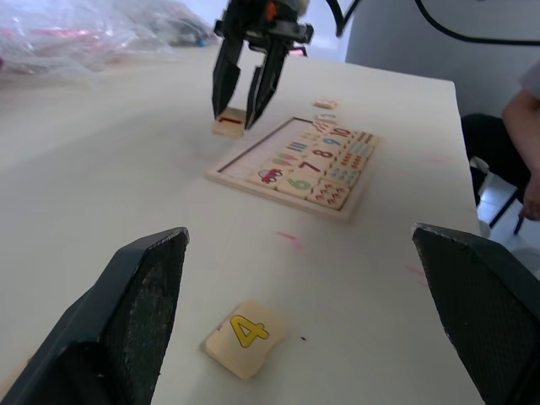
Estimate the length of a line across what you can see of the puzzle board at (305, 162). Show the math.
Physical size ≈ 12.6 cm
Opposite edges: (244, 146), (367, 180)
Apparent size = √((367 - 244)² + (180 - 146)²) = 128 px
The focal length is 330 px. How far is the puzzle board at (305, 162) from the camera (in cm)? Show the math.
Distance from the camera = focal length · physical size / apparent size = 330 · 12.6 / 128 = 32.5 cm
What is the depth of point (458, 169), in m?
0.348
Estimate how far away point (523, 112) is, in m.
0.827
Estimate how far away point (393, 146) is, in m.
0.383
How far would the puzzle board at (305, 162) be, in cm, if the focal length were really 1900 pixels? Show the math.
Distance from the camera = focal length · physical size / apparent size = 1900 · 12.6 / 128 = 187.0 cm
